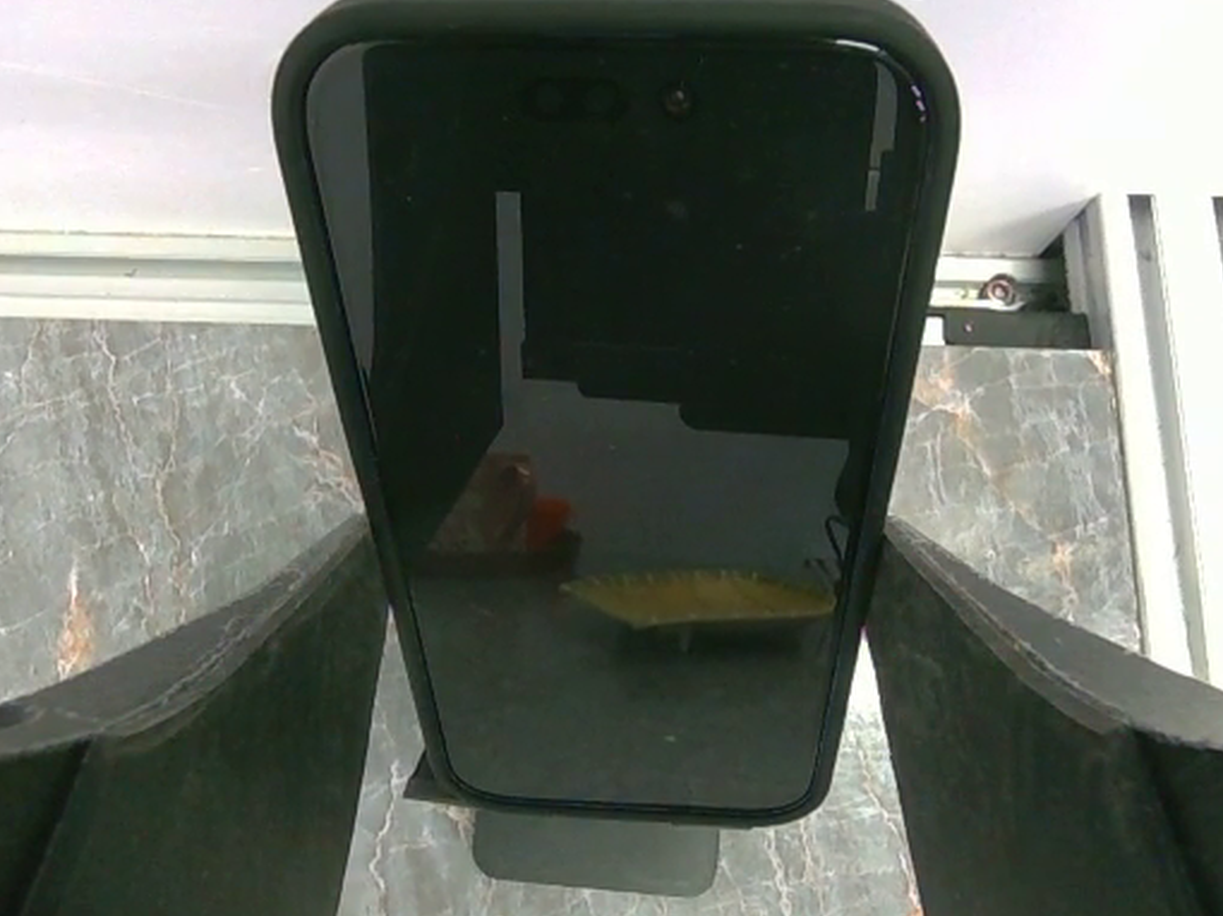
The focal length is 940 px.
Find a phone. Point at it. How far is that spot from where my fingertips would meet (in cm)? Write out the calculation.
Where the fingertips would meet: at (631, 541), depth ≈ 14.9 cm
Phone: at (617, 226), depth ≈ 10.8 cm
Forward = object depth - fingertip depth = 10.8 - 14.9 = -4.1 cm
Right of the fingertips ≈ -0.1 cm
Down from the fingertips ≈ -4.2 cm
Total distance = √(forward² + right² + down²) = √((-4.1)² + (-0.1)² + (-4.2)²) = 5.9 cm
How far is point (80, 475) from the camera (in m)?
0.303
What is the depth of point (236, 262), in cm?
34.8
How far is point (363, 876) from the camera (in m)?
0.270
